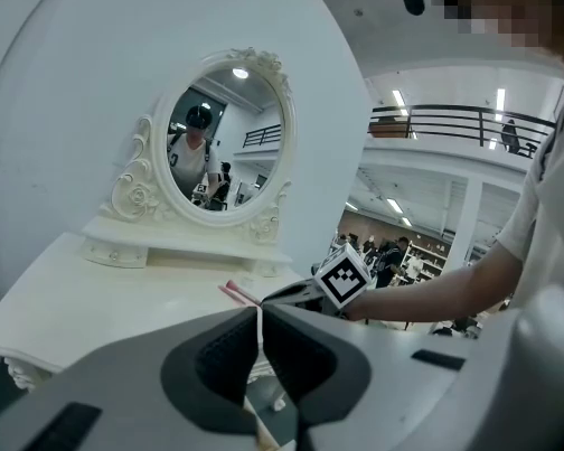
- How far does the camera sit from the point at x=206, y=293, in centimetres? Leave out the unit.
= 42.4
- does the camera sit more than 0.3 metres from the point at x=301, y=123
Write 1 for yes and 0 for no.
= 1
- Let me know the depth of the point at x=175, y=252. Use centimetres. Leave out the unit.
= 51.8
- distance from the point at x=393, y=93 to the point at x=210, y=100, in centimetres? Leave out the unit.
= 549.2
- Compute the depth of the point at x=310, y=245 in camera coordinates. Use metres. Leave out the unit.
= 1.048
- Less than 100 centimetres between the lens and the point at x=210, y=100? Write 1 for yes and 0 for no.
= 1
